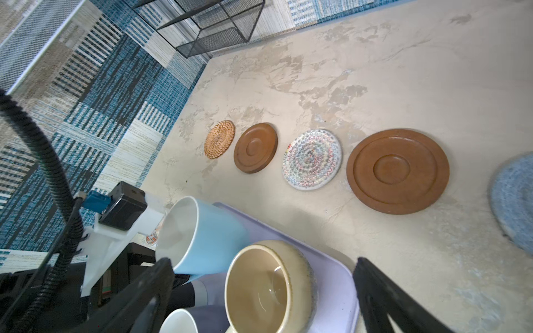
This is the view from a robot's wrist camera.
How far forward along the approach axis does the brown wooden coaster at (398, 167) sit relative to the gripper's fingertips? (Unit: millimetres) Format: JSON -> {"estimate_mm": 157}
Is the brown wooden coaster at (398, 167) leftward or rightward of the gripper? Format: JSON -> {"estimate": "right"}
